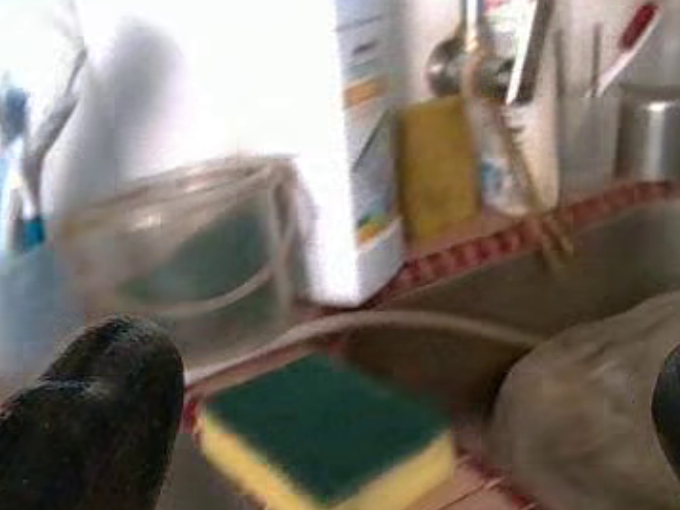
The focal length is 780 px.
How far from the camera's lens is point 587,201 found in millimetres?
606

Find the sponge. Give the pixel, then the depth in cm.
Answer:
(323, 447), 30.7 cm

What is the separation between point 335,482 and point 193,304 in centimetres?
14.2

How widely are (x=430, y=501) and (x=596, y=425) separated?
0.232 metres

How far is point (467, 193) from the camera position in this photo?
0.584 m

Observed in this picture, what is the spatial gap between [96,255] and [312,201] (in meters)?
0.126

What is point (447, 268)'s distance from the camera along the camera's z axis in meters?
0.527

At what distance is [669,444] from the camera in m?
0.097

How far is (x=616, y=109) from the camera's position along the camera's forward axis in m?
0.607

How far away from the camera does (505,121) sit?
562 mm

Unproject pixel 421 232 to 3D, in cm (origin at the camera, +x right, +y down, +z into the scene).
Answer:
(6.0, -1.7, 56.5)

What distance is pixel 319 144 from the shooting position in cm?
44.0

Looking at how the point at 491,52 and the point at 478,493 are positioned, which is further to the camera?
the point at 491,52

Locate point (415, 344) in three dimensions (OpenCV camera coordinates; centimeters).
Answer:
(4.9, 5.8, 49.3)

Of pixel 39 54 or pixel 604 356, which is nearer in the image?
pixel 39 54

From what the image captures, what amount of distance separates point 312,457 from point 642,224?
41.8 centimetres

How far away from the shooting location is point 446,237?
22.15 inches

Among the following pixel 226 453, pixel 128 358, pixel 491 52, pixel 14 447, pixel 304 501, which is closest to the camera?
pixel 14 447
